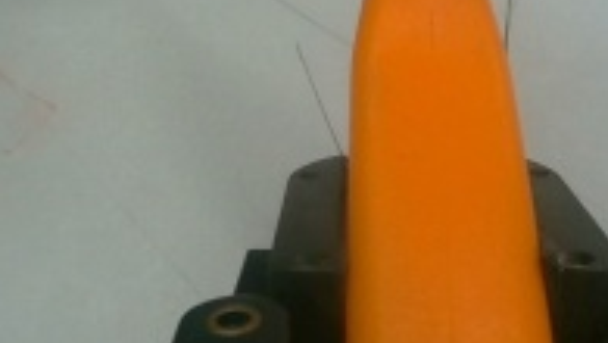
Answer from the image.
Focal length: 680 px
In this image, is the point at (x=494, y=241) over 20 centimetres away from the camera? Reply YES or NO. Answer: NO
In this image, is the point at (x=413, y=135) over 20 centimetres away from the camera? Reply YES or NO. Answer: NO
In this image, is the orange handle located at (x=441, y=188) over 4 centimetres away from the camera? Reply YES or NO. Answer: YES
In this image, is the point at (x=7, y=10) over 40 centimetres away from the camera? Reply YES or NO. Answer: NO
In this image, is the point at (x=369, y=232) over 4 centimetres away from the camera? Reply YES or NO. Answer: YES
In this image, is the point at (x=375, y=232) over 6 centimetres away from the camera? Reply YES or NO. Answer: YES
